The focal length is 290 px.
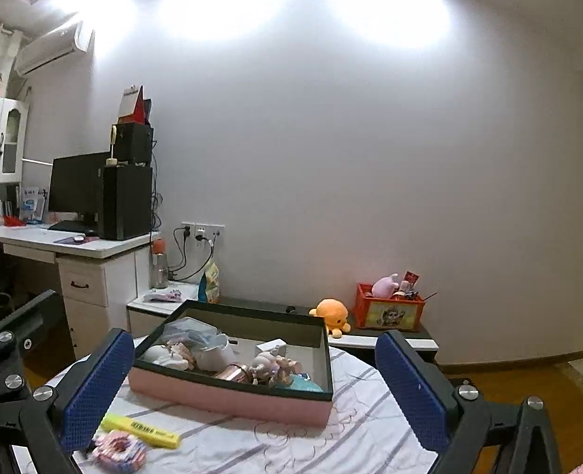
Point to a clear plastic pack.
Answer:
(188, 332)

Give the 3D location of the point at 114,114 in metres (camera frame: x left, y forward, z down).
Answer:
(1.085, 1.456, -0.799)

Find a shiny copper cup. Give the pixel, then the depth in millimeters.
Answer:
[233, 372], 358 millimeters

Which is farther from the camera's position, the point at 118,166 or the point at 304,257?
the point at 304,257

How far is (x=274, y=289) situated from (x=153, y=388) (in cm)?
122.5

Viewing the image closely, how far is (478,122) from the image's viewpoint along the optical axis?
52.99 inches

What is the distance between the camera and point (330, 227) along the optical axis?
1481mm

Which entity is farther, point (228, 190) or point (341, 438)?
point (228, 190)

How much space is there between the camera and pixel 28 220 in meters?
1.504

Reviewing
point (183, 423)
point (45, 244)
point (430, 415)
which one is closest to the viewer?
point (430, 415)

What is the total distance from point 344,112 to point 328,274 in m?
0.850

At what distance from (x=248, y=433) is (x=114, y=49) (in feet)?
7.200

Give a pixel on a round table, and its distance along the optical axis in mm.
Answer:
(306, 468), 245 mm

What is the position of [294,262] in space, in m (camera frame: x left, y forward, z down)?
(-0.015, 1.516, 0.133)

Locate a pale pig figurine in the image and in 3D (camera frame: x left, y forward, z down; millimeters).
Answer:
(270, 365), at (25, 368, 175)

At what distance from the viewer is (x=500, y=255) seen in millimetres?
1446

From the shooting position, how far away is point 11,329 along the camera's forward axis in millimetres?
75

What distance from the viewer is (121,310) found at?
1.144m

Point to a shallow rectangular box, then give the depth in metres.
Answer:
(230, 398), 0.319 metres

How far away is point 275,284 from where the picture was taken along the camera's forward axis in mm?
1538

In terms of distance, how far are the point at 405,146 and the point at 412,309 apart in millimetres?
828

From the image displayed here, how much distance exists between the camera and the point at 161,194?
59.33 inches
